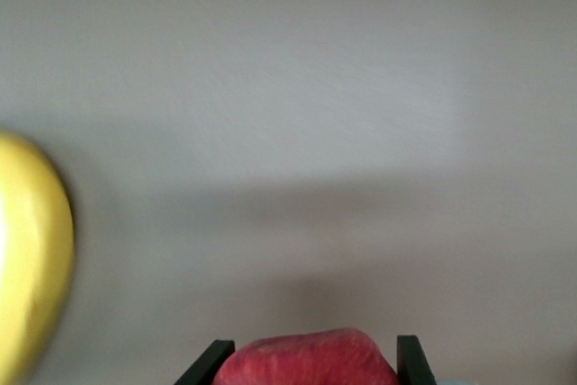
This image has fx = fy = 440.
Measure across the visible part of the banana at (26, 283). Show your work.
Real size: about 15.9 cm
Opposite edges: (26, 140), (26, 374)
Size in the image = 374 - 140 = 234 px
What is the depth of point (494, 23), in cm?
29.8
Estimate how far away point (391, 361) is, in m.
0.314
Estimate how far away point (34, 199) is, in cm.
26.6
